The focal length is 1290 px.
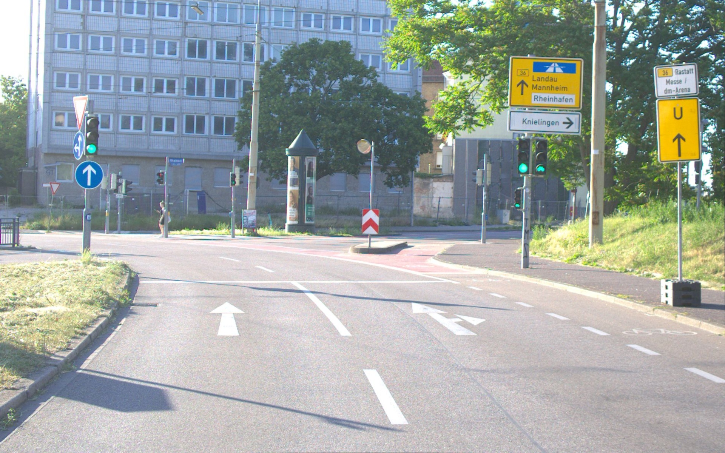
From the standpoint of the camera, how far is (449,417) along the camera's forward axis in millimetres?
9402

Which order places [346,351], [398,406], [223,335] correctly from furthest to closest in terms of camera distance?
[223,335] > [346,351] > [398,406]

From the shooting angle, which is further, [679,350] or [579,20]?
[579,20]

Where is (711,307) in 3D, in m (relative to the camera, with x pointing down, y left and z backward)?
(1.21, -4.95, -18.23)

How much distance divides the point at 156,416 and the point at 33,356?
2.84 meters

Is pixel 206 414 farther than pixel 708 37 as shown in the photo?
No

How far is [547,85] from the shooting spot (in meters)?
29.3

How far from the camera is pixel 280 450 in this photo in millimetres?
8059

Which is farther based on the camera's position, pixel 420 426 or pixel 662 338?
pixel 662 338

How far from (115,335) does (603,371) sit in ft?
18.8

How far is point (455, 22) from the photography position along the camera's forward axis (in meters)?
52.2

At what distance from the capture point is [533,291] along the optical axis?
75.1 ft

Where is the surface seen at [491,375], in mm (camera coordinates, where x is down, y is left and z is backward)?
(1384, -1191, -11780)

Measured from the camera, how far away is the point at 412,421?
30.4 feet

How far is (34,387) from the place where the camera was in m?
10.1

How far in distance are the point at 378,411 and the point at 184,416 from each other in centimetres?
145

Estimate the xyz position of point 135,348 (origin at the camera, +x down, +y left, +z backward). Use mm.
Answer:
(1327, 2355, -13583)

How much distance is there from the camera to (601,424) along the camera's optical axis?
9.14 m

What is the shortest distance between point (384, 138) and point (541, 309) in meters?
59.8

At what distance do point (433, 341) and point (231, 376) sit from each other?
12.4 feet

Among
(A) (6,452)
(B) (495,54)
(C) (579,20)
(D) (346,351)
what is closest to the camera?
(A) (6,452)

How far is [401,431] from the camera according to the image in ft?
28.8

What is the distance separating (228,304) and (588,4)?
126ft
